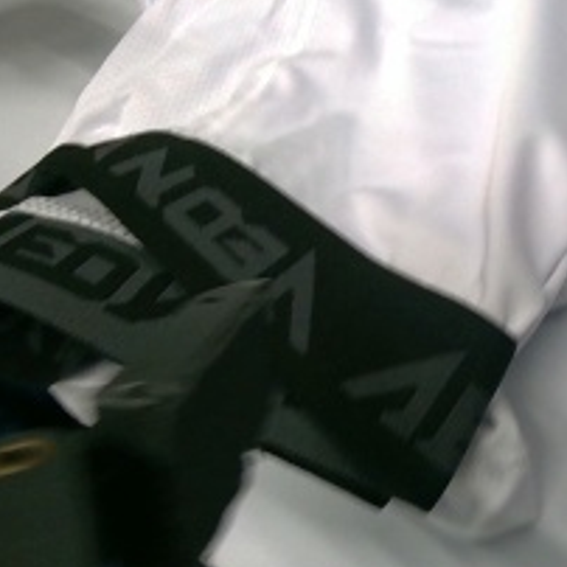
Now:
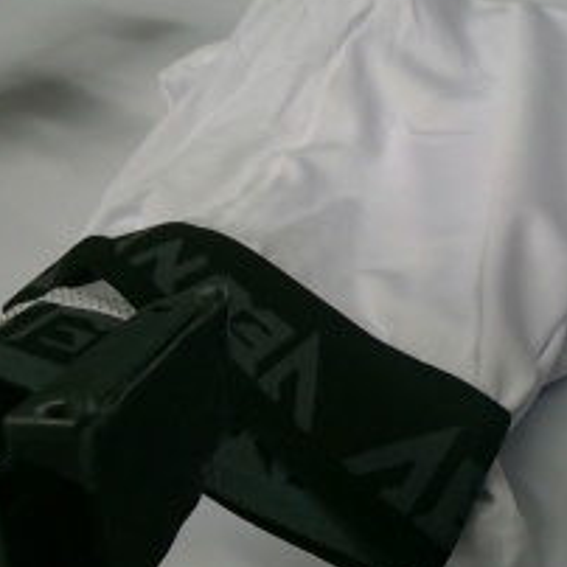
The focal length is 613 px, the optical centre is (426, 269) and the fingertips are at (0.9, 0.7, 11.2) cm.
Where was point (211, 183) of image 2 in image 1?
[196, 90]
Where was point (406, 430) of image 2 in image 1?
[408, 354]
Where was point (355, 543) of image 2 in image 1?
[354, 464]
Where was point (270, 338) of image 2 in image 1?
[263, 256]
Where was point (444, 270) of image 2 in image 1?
[448, 191]
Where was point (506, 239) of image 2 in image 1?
[514, 160]
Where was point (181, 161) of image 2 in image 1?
[161, 65]
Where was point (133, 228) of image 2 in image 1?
[112, 136]
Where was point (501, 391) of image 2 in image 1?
[507, 316]
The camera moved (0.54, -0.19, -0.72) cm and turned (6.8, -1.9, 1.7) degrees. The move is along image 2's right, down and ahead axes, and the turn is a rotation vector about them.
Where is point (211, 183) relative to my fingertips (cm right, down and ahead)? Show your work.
In image 1: (196, 90)
Lens distortion: small, but there's too little parallax to triangulate reliably
Depth ≈ 20.7 cm
Right of the camera = (x − centre x) × depth ÷ focal length = (211 − 426) × 20.7 ÷ 613 = -7.3 cm
Down from the camera = (y − centre y) × depth ÷ focal length = (183 − 269) × 20.7 ÷ 613 = -2.9 cm
From the fingertips = (right, down, depth) − fingertips = (-7.3, -2.9, 20.7) − (0.9, 0.7, 11.2) = (-8.2, -3.6, 9.5) cm
Between the fingers? no
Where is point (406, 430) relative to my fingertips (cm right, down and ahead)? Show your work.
In image 1: (408, 354)
Lens distortion: small
Without the rotation = (408, 354) rotated by (-6.8, 1.9, -1.7) degrees = (432, 430)
Shift in x = 432 − 406 = 26 px
Pixels from centre = 432 − 426 = 6 px
Depth = (focal length × move right − pixels from centre × move ahead) ÷ shift = (613 × 0.54 − 6 × (-0.72)) ÷ 26 = (331.02 − (-4.32)) ÷ 26 = 335.34 ÷ 26 = 12.9 cm
Right of the camera = (x − centre x) × depth ÷ focal length = (406 − 426) × 12.9 ÷ 613 = -0.4 cm
Down from the camera = (y − centre y) × depth ÷ focal length = (430 − 269) × 12.9 ÷ 613 = 3.4 cm
From the fingertips = (right, down, depth) − fingertips = (-0.4, 3.4, 12.9) − (0.9, 0.7, 11.2) = (-1.3, 2.7, 1.7) cm
Between the fingers? no
